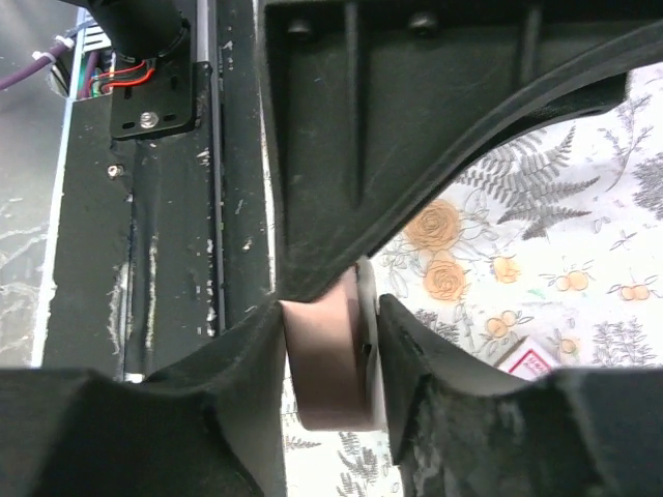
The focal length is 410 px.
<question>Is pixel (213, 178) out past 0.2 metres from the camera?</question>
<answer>yes</answer>
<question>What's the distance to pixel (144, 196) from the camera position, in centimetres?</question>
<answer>31.0 centimetres.</answer>
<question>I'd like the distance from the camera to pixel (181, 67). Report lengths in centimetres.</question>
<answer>Its depth is about 34.1 centimetres.</answer>
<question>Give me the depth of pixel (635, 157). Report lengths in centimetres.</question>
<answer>Maybe 27.9 centimetres.</answer>
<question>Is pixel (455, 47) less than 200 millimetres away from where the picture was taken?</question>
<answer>yes</answer>
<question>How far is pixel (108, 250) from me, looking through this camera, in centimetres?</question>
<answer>Approximately 29.4 centimetres.</answer>
